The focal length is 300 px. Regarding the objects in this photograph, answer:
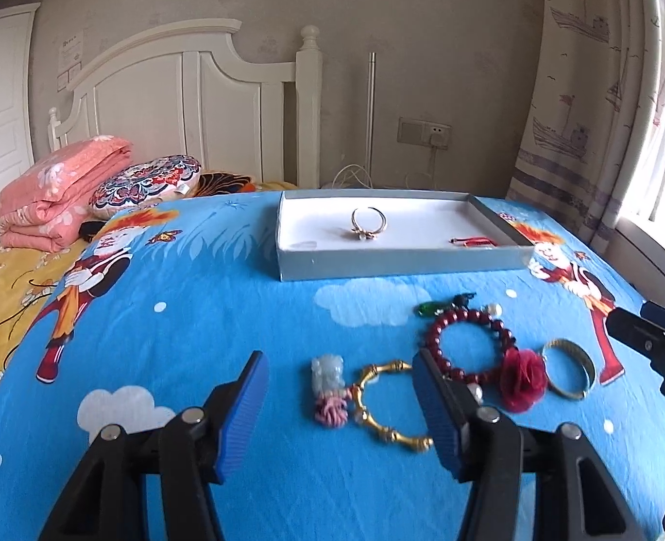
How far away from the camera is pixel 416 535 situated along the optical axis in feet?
0.329

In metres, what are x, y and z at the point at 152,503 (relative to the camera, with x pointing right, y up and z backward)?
(-0.100, -0.124, -0.103)

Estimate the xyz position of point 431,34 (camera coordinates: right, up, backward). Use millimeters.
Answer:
(309, 765, -702)

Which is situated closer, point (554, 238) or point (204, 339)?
point (204, 339)

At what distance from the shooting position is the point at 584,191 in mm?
532

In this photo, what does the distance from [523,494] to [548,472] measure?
10.7 centimetres

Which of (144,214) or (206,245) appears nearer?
(206,245)

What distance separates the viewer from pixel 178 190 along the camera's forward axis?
2.234 feet

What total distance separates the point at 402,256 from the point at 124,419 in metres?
0.264

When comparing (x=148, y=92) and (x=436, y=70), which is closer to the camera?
(x=436, y=70)

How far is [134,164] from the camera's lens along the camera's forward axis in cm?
102.0

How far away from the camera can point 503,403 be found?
162mm

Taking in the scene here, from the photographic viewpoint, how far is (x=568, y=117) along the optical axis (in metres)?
0.501

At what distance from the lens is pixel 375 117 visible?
89.0 centimetres

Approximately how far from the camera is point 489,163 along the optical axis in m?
0.899

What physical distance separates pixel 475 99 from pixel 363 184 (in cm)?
49.6

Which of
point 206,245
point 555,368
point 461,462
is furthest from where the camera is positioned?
point 206,245

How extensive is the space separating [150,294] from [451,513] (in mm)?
297

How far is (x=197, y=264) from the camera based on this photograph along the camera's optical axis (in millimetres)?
295

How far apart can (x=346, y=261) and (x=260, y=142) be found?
0.845m

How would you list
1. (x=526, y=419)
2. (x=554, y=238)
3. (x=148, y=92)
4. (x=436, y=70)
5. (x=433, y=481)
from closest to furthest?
1. (x=433, y=481)
2. (x=526, y=419)
3. (x=554, y=238)
4. (x=436, y=70)
5. (x=148, y=92)

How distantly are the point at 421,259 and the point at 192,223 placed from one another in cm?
29.1

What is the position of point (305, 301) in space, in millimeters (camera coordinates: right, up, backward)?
(-23, -26, -251)
